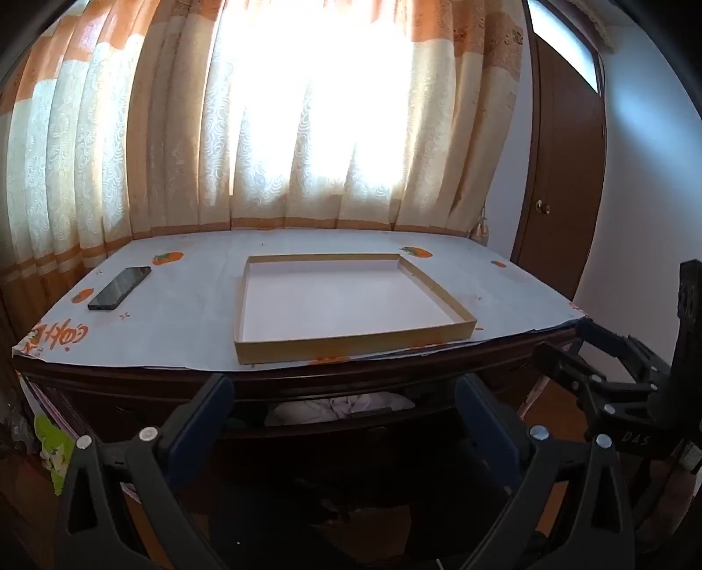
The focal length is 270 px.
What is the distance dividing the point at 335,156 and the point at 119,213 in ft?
2.272

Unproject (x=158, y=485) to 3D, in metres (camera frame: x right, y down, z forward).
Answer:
(-0.045, 0.045, 0.042)

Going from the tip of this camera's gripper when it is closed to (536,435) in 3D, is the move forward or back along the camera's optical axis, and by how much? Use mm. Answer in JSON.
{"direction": "back", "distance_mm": 71}

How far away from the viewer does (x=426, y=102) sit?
23.70 inches

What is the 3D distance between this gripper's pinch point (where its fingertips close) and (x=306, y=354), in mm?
148

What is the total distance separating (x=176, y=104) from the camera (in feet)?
1.564

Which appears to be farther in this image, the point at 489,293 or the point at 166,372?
the point at 489,293

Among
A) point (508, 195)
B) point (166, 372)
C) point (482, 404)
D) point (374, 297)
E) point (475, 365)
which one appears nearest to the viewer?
point (482, 404)

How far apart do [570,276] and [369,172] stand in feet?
4.373

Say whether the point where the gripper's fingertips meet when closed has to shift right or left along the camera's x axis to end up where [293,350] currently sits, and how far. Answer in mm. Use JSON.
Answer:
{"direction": "left", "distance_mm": 50}

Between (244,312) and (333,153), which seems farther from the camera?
(333,153)

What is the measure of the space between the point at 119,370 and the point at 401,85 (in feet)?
2.989

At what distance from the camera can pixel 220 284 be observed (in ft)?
1.349

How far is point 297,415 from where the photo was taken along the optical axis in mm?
280

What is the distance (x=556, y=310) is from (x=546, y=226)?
0.823 meters

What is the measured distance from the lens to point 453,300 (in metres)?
0.386

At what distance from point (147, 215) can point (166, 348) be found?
634 millimetres

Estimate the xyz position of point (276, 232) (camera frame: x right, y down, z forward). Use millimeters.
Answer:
(-189, -193, 730)

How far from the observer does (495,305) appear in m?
0.431

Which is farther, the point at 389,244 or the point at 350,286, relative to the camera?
the point at 389,244

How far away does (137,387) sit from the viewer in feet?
0.733

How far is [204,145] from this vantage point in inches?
22.30

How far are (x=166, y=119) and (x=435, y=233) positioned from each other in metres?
0.940

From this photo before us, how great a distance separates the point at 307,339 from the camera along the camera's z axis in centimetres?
26.5

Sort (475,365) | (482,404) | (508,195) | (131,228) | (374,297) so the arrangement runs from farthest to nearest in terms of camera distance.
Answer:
1. (508,195)
2. (131,228)
3. (374,297)
4. (475,365)
5. (482,404)

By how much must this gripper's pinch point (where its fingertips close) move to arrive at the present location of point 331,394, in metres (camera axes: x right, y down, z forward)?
(-0.013, 0.070, 0.154)

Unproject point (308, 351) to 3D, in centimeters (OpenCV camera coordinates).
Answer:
(-3.6, 5.2, 27.1)
